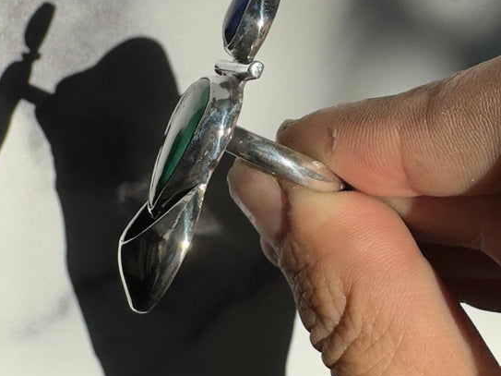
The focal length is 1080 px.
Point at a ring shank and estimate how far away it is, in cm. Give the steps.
Pixel: (282, 162)
Edge pixels: (232, 139), (343, 188)
Size in pixels = √((343 − 232)² + (188 − 139)²) = 121 px
Physical size ≈ 2.0 cm
Distance = focal length × physical size ÷ size in pixels = 1080 × 2.0 ÷ 121 = 17.9 cm
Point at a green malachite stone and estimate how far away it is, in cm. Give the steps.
Pixel: (181, 131)
Edge pixels: (153, 199), (204, 78)
Size in pixels = √((204 − 153)² + (199 − 78)²) = 131 px
Physical size ≈ 1.9 cm
Distance = focal length × physical size ÷ size in pixels = 1080 × 1.9 ÷ 131 = 15.7 cm
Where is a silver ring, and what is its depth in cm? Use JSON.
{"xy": [207, 146], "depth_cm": 15.4}
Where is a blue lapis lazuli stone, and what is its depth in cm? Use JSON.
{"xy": [238, 8], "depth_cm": 16.6}
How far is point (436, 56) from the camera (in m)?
0.22
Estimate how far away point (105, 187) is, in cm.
20.3
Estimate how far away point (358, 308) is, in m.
0.18
